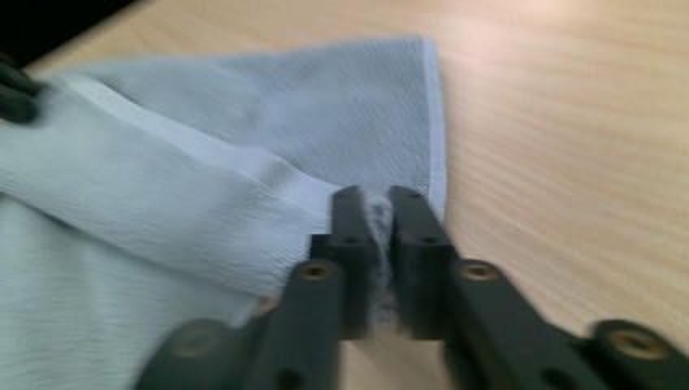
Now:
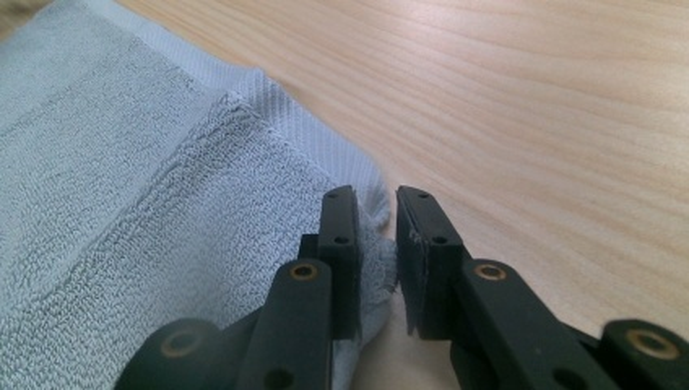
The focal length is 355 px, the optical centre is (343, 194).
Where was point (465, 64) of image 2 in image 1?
[539, 120]
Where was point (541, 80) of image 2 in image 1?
[617, 137]
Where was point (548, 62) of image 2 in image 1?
[623, 120]
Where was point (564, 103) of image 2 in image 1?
[643, 159]
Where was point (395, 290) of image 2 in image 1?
hidden
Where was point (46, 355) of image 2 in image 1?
hidden
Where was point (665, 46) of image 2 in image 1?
out of view
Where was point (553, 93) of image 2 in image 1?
[630, 149]
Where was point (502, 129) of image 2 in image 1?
[580, 182]
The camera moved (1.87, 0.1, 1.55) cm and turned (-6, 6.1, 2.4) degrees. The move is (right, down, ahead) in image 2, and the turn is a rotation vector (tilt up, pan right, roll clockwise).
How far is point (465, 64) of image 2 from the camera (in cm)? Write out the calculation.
Match in image 1: (539, 120)
Lens distortion: small
With the camera's turn undone = (539, 120) rotated by (6, -6.1, -2.4) degrees = (493, 78)
Shift in x = 493 - 465 = 28 px
Pixels from centre = 493 - 343 = 150 px
Depth = (focal length * move right - pixels from centre * move ahead) / shift = (355 * 1.87 - 150 * 1.55) / 28 = (663.85 - 232.5) / 28 = 431.35 / 28 = 15.4 cm
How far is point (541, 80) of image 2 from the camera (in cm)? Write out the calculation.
Match in image 1: (617, 137)
Lens distortion: small
With the camera's turn undone = (617, 137) rotated by (6, -6.1, -2.4) degrees = (563, 93)
Shift in x = 563 - 541 = 22 px
Pixels from centre = 563 - 343 = 220 px
Depth = (focal length * move right - pixels from centre * move ahead) / shift = (355 * 1.87 - 220 * 1.55) / 22 = (663.85 - 341) / 22 = 322.85 / 22 = 14.7 cm
